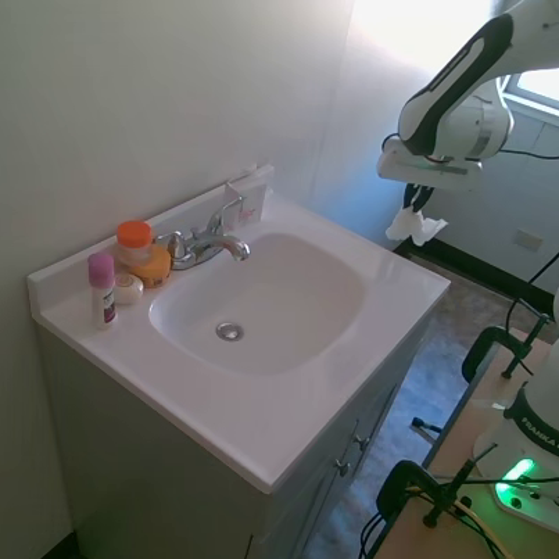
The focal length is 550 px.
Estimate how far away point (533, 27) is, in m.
0.681
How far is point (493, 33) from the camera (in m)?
0.712
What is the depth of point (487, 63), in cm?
73.0
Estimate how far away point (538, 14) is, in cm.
67.2
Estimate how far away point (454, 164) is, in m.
1.045
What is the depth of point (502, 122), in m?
0.868
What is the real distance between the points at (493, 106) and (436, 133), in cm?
10.5
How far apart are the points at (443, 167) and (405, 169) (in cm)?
7.0
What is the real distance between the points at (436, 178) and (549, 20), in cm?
41.8
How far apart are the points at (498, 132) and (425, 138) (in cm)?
12.1
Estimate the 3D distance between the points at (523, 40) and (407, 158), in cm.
36.0
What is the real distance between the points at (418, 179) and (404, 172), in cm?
3.3
